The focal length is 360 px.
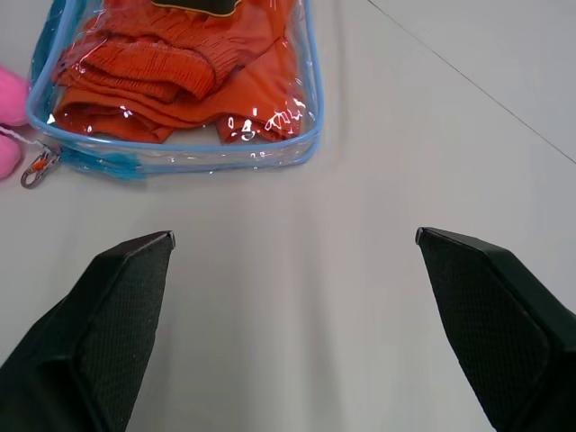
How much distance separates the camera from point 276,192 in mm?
248

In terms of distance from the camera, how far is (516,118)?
0.30 meters

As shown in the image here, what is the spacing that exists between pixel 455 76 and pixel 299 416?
1.006 ft

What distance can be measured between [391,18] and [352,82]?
11.1 centimetres

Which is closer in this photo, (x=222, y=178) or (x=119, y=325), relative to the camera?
(x=119, y=325)

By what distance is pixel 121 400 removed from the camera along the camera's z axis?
68 mm

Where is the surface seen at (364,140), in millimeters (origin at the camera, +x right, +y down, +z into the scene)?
(64, -58, 273)

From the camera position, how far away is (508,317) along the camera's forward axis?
0.211ft

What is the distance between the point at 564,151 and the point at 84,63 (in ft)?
1.18

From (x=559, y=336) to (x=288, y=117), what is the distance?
0.21m

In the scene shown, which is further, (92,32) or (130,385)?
(92,32)

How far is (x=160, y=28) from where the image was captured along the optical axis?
0.761 ft

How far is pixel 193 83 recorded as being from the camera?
8.72 inches

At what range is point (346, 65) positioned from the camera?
31.6 centimetres

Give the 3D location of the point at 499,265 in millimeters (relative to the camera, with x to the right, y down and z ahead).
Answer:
(43, 10, 70)

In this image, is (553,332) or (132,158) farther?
(132,158)

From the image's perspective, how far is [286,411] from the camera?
186 mm
